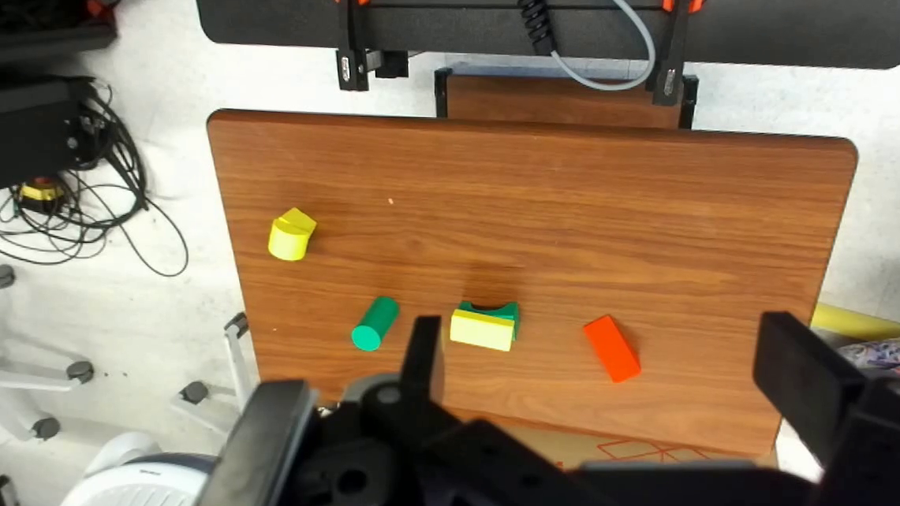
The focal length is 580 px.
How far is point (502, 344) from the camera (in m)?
0.56
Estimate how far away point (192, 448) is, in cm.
193.8
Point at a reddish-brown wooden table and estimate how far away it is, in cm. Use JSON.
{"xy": [631, 215], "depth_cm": 52.5}
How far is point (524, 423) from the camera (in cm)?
65.9
